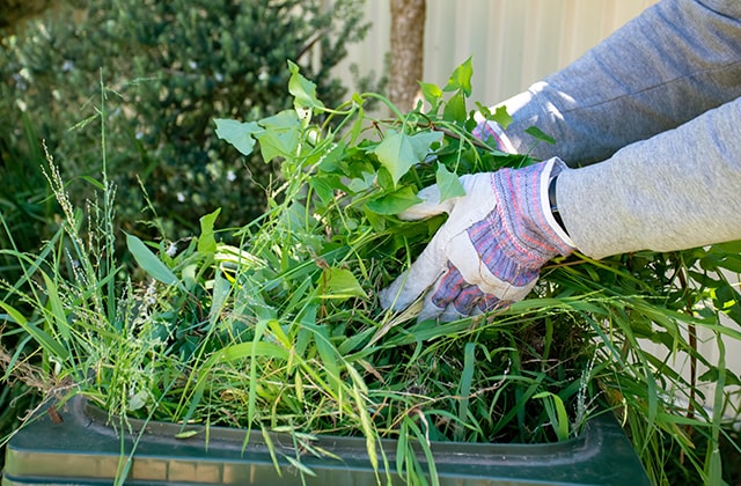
(1) Does the gardening glove at (482, 244) fit in 0.32 metres of space side to side?
[A] Yes
[B] No
Solution: A
